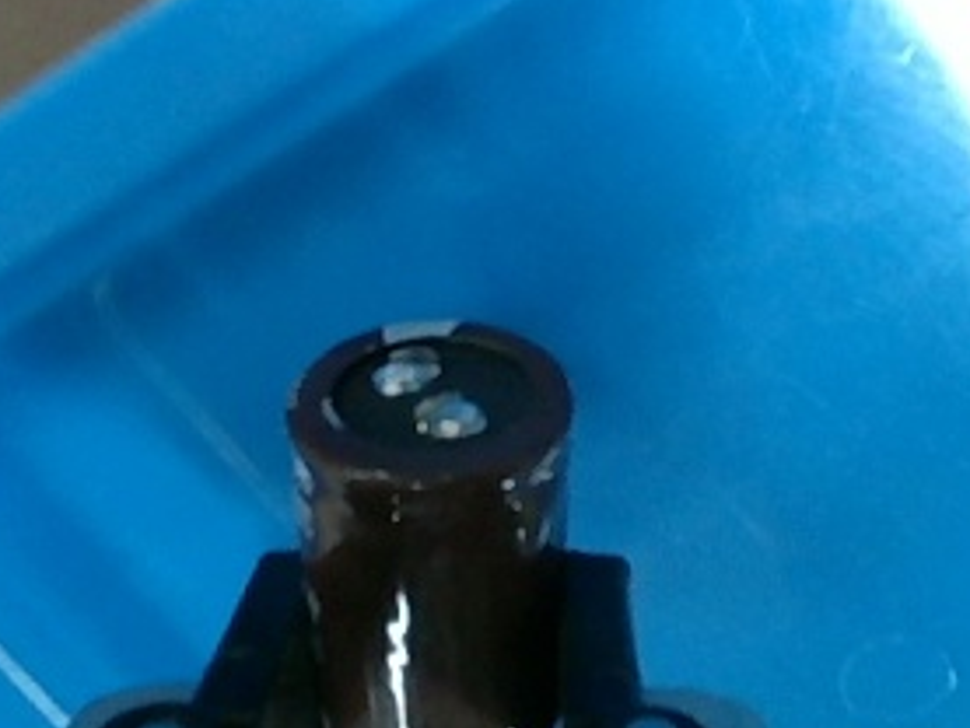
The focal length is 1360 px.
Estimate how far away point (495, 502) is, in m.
0.13
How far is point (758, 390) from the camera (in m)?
0.18
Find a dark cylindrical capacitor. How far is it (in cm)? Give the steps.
Position in the image: (428, 425)
Edge pixels: (316, 616), (555, 616)
Span in pixels = 555 - 316 = 239 px
Real span ≈ 2.5 cm
Distance = focal length * real span / span in pixels = 1360 * 2.5 / 239 = 14.2 cm
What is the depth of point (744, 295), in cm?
17.2
